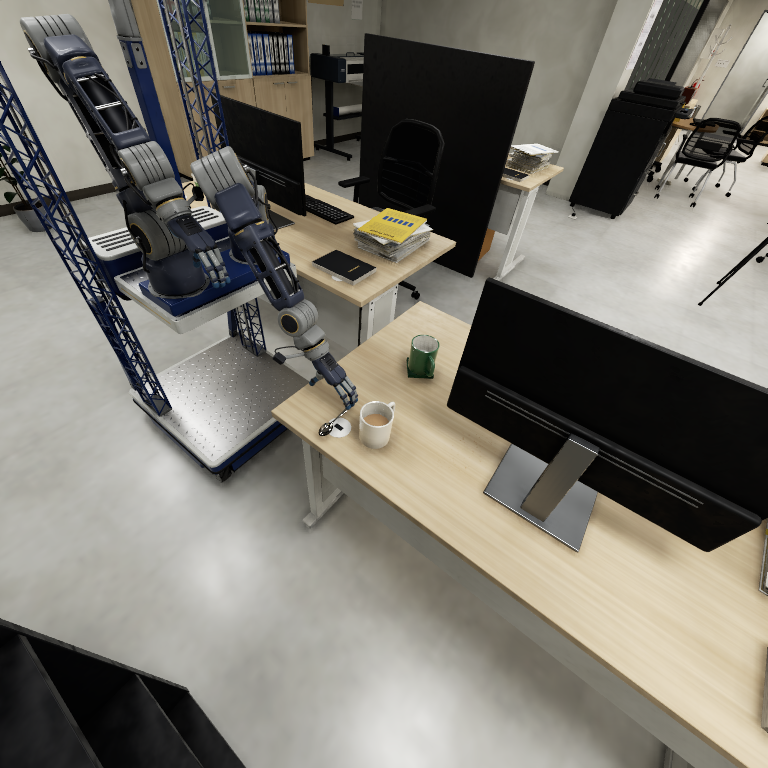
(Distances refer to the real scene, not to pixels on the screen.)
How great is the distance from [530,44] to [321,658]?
5931 mm

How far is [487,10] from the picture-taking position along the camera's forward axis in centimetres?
428.3

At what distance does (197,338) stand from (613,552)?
2.225 meters

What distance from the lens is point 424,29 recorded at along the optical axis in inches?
187.31

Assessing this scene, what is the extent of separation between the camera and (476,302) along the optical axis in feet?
9.004

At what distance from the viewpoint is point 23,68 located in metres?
2.741

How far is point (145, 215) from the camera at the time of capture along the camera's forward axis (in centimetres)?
90.0

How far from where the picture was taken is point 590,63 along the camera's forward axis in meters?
4.004

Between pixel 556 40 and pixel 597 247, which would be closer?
pixel 597 247

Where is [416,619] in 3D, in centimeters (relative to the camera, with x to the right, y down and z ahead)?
(11.3, 82.1, 129.1)

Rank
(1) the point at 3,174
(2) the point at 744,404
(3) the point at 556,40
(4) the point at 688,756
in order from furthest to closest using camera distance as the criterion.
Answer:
1. (3) the point at 556,40
2. (1) the point at 3,174
3. (4) the point at 688,756
4. (2) the point at 744,404

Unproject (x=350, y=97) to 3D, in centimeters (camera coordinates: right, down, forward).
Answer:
(-47.2, -404.0, 522.4)

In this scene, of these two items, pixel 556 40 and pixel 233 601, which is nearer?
pixel 233 601

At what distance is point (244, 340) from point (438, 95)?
2.045 m

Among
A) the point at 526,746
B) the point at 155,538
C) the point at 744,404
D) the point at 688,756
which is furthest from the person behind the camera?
the point at 155,538

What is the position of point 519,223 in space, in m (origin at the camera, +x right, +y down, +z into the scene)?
(0.981, -1.162, 2.681)

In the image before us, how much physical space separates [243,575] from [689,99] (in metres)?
7.897

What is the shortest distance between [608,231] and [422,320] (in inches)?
147.36

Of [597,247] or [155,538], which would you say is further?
[597,247]

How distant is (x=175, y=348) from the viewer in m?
2.127

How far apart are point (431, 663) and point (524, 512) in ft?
2.480

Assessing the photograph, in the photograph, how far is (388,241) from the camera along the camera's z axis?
60.22 inches

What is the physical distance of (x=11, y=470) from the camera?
1.538 m
